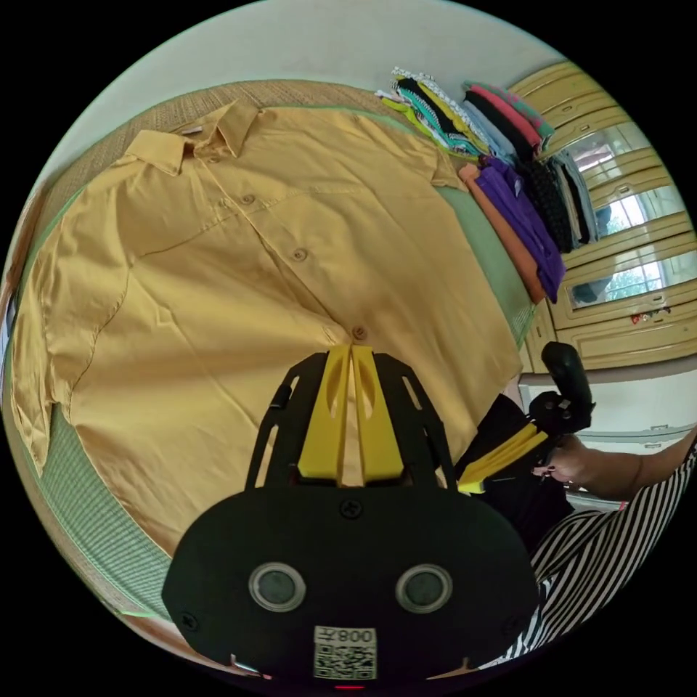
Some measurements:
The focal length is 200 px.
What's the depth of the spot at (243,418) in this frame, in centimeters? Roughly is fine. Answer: 15 centimeters
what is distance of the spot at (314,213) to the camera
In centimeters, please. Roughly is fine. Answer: 19 centimeters
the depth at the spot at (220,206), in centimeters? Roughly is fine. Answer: 15 centimeters
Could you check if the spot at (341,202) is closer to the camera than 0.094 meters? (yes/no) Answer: no
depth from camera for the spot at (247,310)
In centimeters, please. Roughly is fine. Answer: 16 centimeters
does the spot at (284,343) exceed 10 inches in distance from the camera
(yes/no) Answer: no
